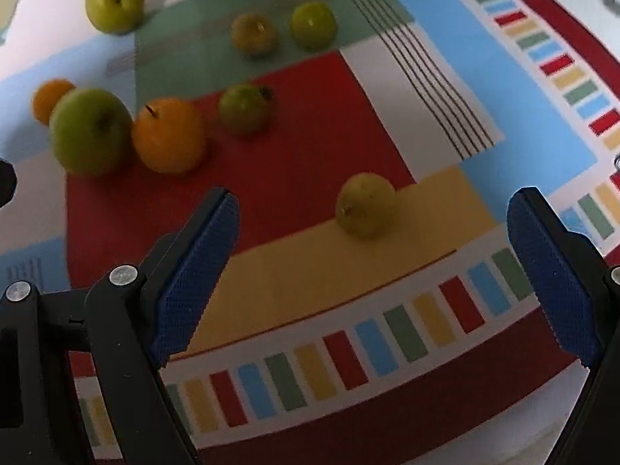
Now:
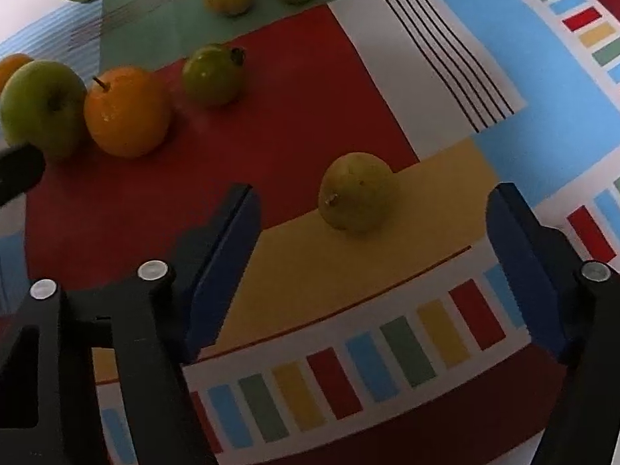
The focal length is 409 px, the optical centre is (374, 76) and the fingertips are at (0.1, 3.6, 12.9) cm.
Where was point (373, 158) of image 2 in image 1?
[379, 178]
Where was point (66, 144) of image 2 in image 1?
[112, 162]
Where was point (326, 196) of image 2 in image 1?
[342, 207]
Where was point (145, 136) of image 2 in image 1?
[187, 157]
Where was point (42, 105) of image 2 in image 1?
[94, 127]
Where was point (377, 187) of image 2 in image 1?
[383, 201]
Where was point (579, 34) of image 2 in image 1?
[553, 78]
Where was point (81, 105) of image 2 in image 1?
[128, 128]
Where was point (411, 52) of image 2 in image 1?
[409, 93]
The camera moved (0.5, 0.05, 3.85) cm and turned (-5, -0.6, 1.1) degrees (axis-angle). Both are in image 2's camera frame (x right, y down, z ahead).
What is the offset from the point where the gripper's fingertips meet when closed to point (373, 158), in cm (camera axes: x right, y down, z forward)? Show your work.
Same point in image 1: (379, 178)
Lens distortion: small
With the camera's turn undone = (379, 178) rotated by (5, 0.6, -1.1) degrees = (385, 141)
Shift in y = 141 - 158 = -17 px
Pixels from centre = 141 - 76 = 65 px
Depth = (focal length * move down - pixels from centre * move ahead) / shift = (409 * 0.05 - 65 * 3.85) / (-17) = (20.45 - 250.25) / (-17) = -229.8 / (-17) = 13.5 cm
Right of the camera = (x - centre x) * depth / focal length = (373 - 374) * 13.5 / 409 = 0.0 cm
Down from the camera = (y - centre y) * depth / focal length = (158 - 76) * 13.5 / 409 = 2.7 cm
From the fingertips = (right, down, depth) - fingertips = (0.0, 2.7, 13.5) - (0.1, 3.6, 12.9) = (-0.1, -0.9, 0.6) cm
Between the fingers? maybe
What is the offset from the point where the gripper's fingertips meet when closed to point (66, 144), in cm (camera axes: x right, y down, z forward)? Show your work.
Same point in image 1: (112, 162)
Lens distortion: too large to triangulate
Estimated depth ≈ 14.4 cm
Right of the camera ≈ -13.8 cm
Down from the camera ≈ 3.0 cm
From the fingertips = (right, down, depth) - fingertips = (-13.8, 3.0, 14.4) - (0.1, 3.6, 12.9) = (-13.9, -0.6, 1.5) cm
Between the fingers? no
